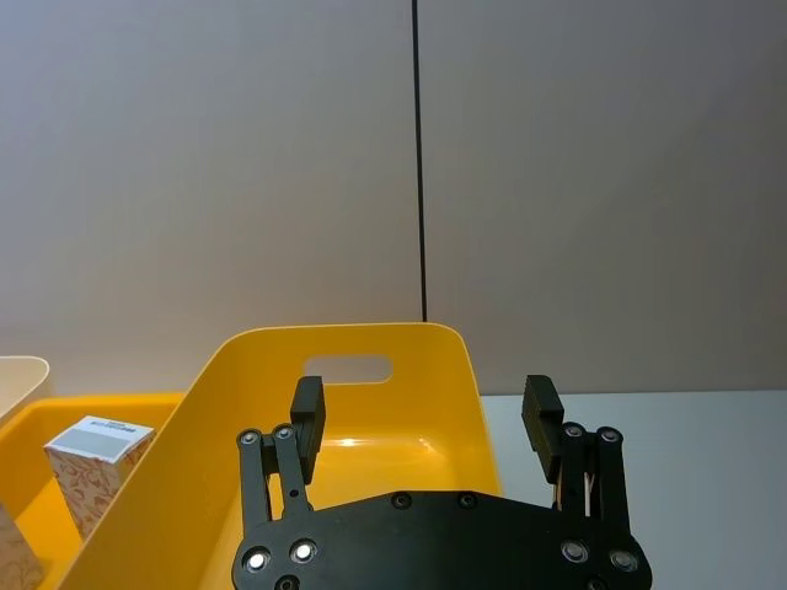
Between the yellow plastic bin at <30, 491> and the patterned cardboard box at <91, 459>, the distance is 0.16 metres.
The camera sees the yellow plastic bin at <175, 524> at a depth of 0.31 metres.
